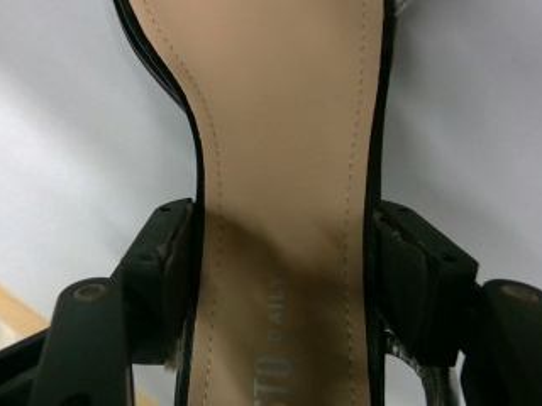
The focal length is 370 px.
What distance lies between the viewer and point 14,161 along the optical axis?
5.45 inches

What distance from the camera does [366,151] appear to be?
88 millimetres

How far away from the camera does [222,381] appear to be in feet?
0.266

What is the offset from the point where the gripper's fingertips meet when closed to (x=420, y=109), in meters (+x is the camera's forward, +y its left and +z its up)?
(0.024, -0.053, 0.041)

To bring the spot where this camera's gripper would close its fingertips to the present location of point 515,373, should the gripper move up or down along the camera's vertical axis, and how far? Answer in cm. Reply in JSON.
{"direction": "down", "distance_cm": 1.8}

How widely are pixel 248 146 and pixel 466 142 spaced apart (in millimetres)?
95

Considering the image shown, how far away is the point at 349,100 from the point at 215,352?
6.6cm

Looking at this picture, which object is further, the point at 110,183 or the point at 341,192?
the point at 110,183

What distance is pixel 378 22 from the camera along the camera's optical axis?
8.6 centimetres

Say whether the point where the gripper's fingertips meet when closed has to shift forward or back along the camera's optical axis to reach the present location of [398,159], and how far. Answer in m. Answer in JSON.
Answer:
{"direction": "forward", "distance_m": 0.029}

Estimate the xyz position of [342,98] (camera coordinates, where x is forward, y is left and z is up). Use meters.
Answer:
(0.087, -0.017, 0.024)

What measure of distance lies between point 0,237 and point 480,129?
0.195 metres

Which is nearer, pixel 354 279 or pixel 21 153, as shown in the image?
pixel 354 279

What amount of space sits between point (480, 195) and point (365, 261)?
0.277 feet

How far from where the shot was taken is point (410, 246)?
78 mm

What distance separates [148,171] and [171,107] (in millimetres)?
27

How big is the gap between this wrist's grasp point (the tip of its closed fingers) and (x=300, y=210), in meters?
0.027

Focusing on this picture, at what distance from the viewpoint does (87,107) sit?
13.4 cm

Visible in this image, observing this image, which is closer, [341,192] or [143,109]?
[341,192]

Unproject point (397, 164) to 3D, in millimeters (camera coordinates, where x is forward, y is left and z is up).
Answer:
(143, -47, 14)

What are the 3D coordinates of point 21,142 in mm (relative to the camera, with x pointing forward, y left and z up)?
(136, 97, 23)

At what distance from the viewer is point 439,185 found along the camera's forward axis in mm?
145

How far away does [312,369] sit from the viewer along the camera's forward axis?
8.2cm

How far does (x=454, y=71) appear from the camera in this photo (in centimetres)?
13.4
